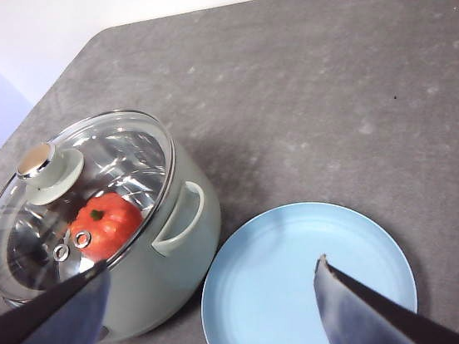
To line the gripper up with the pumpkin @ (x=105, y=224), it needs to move 11.3 cm to the left.
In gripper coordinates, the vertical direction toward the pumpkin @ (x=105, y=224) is down.
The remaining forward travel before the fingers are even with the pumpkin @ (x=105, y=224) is 24.3 cm.
